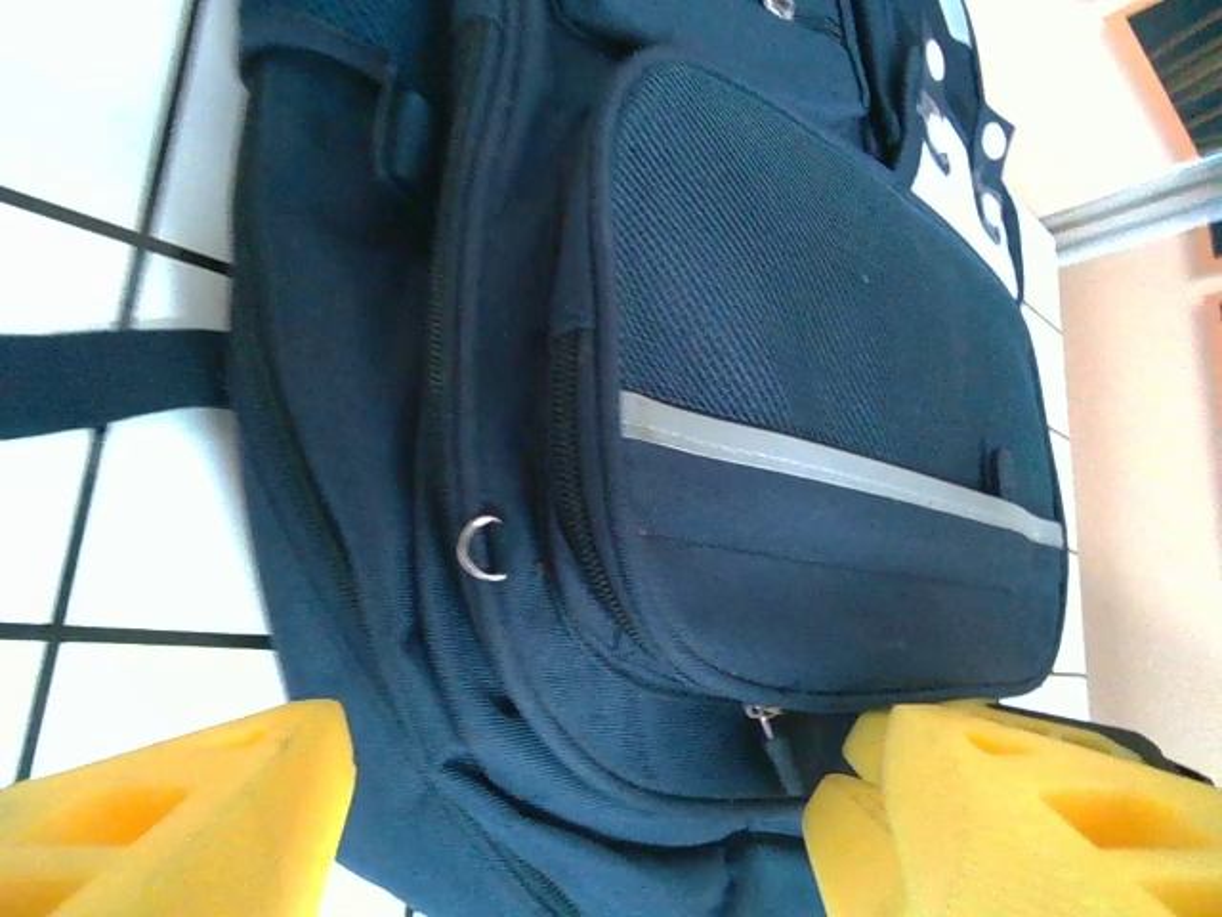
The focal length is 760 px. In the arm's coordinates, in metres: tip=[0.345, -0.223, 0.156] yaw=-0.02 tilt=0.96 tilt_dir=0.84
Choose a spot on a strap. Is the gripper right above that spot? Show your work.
Strap: pixel (90, 377)
Going straight down, the gripper lands at: (239, 677)
Error right in the image ~ -0.043 m
Error up in the image ~ 0.072 m
Image right, in the arm's axes = (cos(yaw), sin(yaw)) = (cos(-0.02), sin(-0.02)) = (1.000, -0.020)
Image up, in the arm's axes = (-sin(yaw), cos(yaw)) = (0.020, 1.000)
Move = error right * image right + error up * image up = -0.043 * (1.000, -0.020) + 0.072 * (0.020, 1.000) = (-0.042, 0.073) m
Goal = tip + move = (0.345, -0.223) + (-0.042, 0.073) = (0.303, -0.150) m
Length of the move = sqrt((-0.042)**2 + 0.073**2) = 0.084 m
Lined up (within 0.02 m)? 0.084 >= 0.02, so no
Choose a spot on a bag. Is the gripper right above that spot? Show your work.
Bag: pixel (625, 363)
Going straight down, the gripper lands at: (239, 677)
Error right in the image ~ 0.034 m
Error up in the image ~ 0.067 m
Image right, in the arm's axes = (cos(yaw), sin(yaw)) = (cos(-0.02), sin(-0.02)) = (1.000, -0.020)
Image up, in the arm's axes = (-sin(yaw), cos(yaw)) = (0.020, 1.000)
Move = error right * image right + error up * image up = 0.034 * (1.000, -0.020) + 0.067 * (0.020, 1.000) = (0.035, 0.066) m
Goal = tip + move = (0.345, -0.223) + (0.035, 0.066) = (0.380, -0.157) m
Length of the move = sqrt(0.035**2 + 0.066**2) = 0.075 m
Lined up (within 0.02 m)? 0.075 >= 0.02, so no
